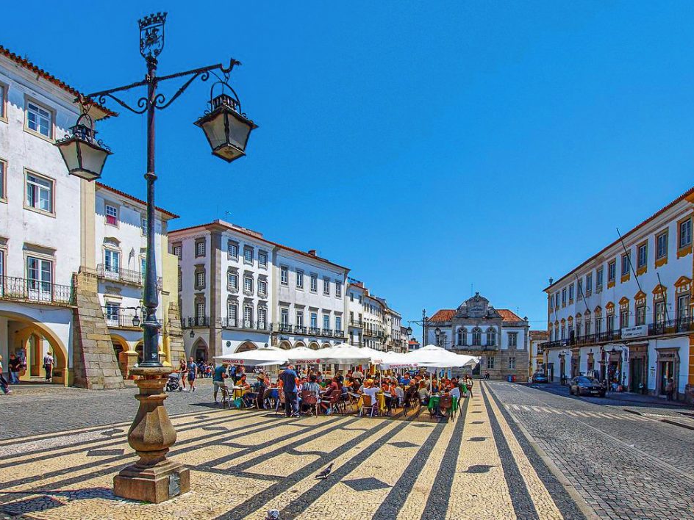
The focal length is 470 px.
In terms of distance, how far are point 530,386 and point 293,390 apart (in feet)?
114

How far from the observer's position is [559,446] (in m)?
9.78

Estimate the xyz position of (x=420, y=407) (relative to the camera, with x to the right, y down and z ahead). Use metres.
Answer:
(2.64, 5.38, 16.95)

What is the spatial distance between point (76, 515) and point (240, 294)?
3451cm

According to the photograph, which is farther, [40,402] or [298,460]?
[40,402]

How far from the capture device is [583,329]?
148ft

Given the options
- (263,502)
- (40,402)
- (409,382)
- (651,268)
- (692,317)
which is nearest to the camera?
(263,502)

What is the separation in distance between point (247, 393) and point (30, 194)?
12765 millimetres

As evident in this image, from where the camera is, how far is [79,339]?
65.2 ft

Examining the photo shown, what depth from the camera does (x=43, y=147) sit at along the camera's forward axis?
19.6m

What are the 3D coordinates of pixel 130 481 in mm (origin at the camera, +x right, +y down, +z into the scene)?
(-2455, 2511, 5238)

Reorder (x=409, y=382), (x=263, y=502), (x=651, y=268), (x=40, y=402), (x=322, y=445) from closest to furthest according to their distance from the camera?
(x=263, y=502)
(x=322, y=445)
(x=40, y=402)
(x=409, y=382)
(x=651, y=268)

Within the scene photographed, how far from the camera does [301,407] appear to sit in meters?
14.1

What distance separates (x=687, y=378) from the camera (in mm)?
24636

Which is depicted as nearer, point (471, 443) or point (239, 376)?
point (471, 443)

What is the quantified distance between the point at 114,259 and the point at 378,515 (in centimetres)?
2456

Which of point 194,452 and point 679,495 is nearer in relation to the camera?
point 679,495

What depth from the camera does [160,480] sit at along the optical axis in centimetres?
518

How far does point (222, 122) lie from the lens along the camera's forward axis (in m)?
5.07

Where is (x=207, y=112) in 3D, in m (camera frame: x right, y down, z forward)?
(-1.56, -1.66, 5.19)

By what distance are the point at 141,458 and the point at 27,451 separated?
4.07m

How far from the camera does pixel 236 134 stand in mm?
5160

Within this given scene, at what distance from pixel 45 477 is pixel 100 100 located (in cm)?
504
